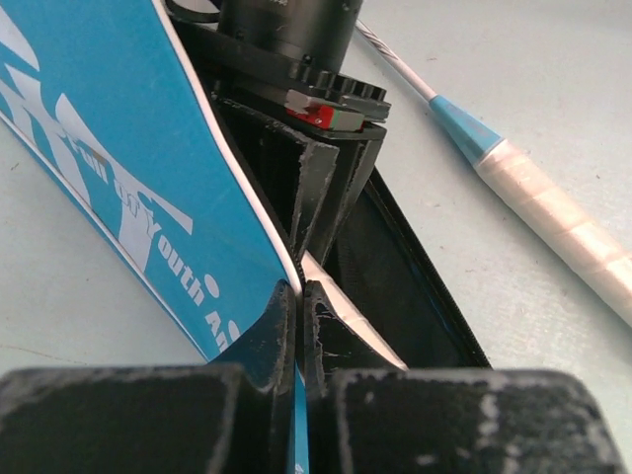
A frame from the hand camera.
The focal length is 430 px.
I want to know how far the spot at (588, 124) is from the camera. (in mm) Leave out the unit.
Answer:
268
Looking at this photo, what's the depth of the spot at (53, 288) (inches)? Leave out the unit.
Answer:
11.0
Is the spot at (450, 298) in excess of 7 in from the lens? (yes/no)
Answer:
Yes
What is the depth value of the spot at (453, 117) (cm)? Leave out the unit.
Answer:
25.9
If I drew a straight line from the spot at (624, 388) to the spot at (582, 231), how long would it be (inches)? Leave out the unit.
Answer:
3.7
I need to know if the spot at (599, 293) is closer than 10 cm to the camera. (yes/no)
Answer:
No
